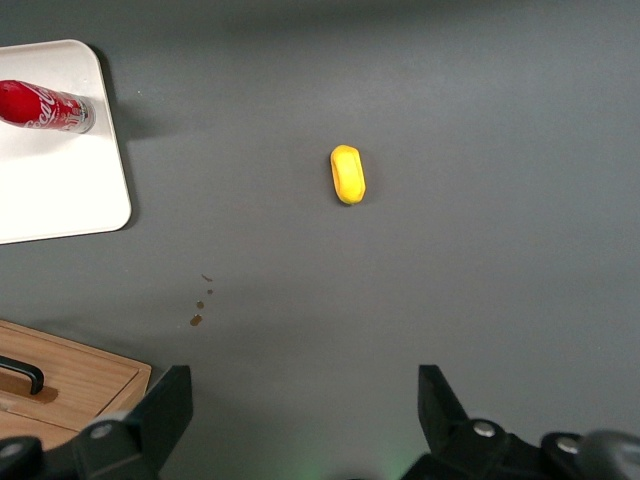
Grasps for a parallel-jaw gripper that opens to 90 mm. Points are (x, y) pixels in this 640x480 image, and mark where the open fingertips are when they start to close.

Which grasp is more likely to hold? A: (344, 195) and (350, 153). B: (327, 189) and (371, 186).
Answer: B

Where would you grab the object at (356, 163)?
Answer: [[326, 178], [368, 170]]

